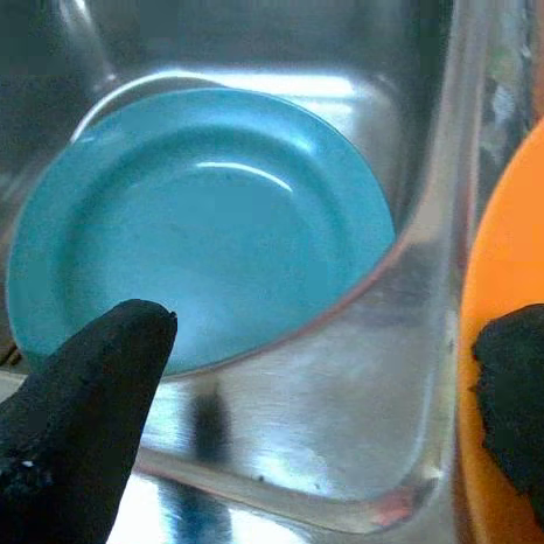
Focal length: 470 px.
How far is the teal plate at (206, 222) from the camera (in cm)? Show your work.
Actual size: about 22.0 cm
Endpoints: (6, 286), (370, 171)
Size in the image = sqrt((370 - 6)^2 + (286 - 171)^2) = 382 px
Distance = focal length * actual size / size in the image = 470 * 22.0 / 382 = 27.1 cm
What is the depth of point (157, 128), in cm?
31.5
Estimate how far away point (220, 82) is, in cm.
42.2
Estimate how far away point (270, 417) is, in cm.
11.2
